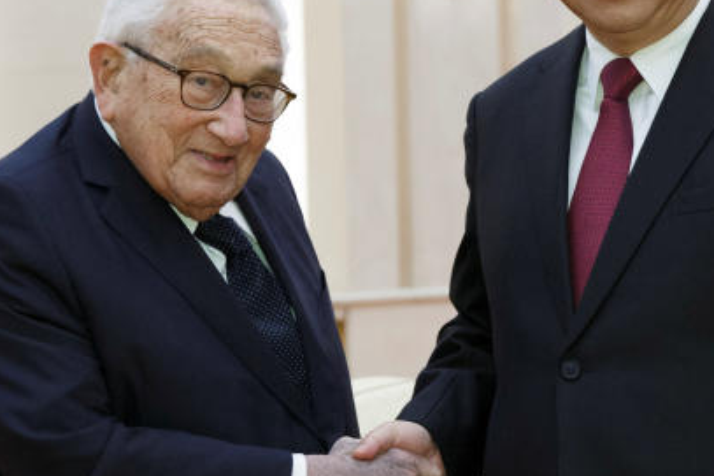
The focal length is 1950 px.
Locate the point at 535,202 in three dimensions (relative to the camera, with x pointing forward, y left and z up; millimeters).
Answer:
(2214, -204, 40)

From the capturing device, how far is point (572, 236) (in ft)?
7.19

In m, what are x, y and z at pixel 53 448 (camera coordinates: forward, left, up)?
(2.09, 0.32, -0.22)

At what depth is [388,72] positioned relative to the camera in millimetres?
8765

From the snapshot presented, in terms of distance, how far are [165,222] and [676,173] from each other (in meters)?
0.59

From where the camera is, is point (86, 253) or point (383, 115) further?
point (383, 115)

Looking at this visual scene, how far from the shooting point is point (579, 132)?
7.47ft

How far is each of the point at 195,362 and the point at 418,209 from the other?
6.66 m

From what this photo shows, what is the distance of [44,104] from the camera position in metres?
8.17

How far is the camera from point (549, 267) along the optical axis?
217 cm

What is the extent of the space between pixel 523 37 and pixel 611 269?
24.2 feet

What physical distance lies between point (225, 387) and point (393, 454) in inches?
8.8

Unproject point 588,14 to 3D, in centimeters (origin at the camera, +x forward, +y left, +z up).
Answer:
(218, -26, 25)

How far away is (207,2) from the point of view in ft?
7.27

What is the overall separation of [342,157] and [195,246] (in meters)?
6.36

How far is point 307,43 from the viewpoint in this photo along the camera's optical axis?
8780 mm

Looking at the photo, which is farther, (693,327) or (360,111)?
(360,111)

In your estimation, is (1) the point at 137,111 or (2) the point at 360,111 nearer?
(1) the point at 137,111

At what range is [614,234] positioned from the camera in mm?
2099

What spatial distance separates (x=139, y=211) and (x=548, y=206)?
47cm

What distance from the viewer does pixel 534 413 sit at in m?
2.17
